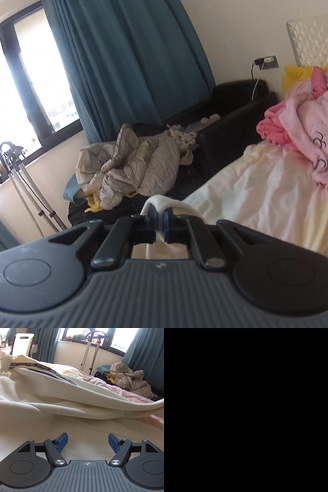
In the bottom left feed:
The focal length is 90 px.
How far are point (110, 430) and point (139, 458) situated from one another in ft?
0.542

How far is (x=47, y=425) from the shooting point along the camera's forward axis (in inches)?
7.07

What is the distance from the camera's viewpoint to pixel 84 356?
1179 millimetres

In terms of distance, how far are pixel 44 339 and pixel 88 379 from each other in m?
1.525

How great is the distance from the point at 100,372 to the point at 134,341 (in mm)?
835

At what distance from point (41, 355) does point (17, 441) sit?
5.746 feet

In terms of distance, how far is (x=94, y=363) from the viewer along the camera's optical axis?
1.461 meters

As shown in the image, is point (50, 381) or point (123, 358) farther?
point (123, 358)

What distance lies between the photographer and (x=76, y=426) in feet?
0.677

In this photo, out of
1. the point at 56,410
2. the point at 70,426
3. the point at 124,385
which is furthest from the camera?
the point at 124,385

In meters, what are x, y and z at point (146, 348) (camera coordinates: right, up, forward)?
(1.069, 1.076, 1.065)

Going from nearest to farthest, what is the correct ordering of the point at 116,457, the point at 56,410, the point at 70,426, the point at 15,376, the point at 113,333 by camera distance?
1. the point at 116,457
2. the point at 56,410
3. the point at 70,426
4. the point at 15,376
5. the point at 113,333

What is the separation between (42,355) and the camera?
138.6 cm

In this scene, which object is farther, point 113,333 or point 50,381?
point 113,333

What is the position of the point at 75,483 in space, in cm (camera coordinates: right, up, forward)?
(-0.5, -4.1, 4.1)

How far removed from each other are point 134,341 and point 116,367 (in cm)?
65.2

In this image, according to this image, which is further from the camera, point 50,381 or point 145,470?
point 50,381

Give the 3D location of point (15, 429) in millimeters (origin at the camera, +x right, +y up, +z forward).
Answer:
(-120, -33, 136)

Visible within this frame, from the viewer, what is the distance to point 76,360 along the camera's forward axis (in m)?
1.467

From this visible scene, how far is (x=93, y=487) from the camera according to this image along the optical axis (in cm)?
3.8

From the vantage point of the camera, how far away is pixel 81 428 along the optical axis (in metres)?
0.207

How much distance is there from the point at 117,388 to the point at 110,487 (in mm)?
510

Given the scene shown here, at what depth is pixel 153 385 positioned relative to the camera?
142.9 centimetres
